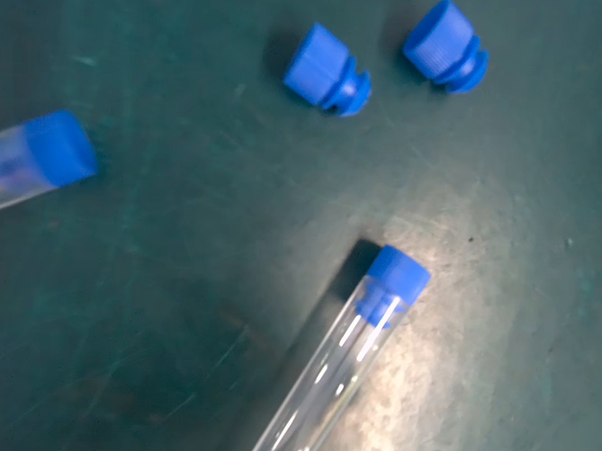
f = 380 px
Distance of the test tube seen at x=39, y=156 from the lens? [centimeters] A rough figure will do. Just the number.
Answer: 9
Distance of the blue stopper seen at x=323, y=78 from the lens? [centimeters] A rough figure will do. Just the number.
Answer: 10
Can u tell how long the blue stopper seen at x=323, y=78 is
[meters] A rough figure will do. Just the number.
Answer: 0.02
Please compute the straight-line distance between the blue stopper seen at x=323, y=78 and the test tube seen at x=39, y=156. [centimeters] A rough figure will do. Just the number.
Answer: 7
